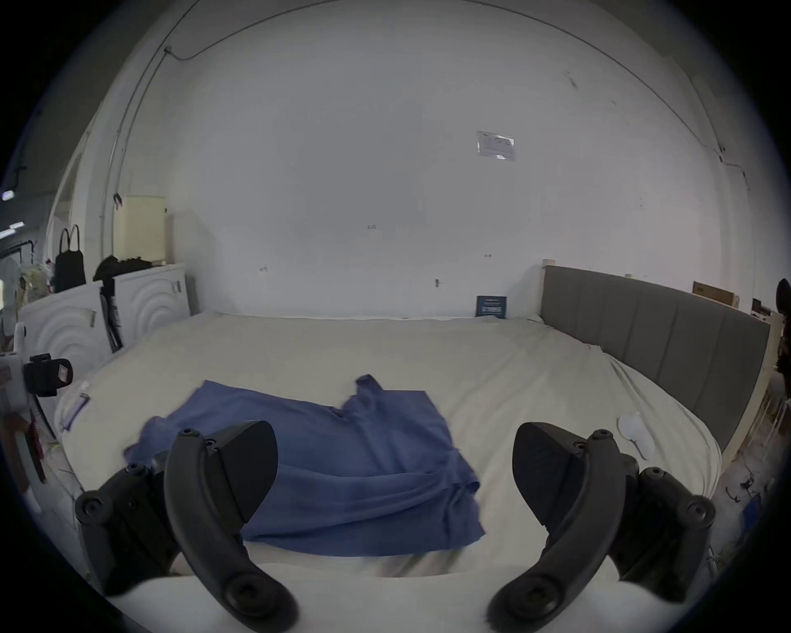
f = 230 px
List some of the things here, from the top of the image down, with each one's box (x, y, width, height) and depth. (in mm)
dark blue box: [475, 296, 32, 23], 1221 mm
blue shirt: [124, 375, 360, 181], 318 mm

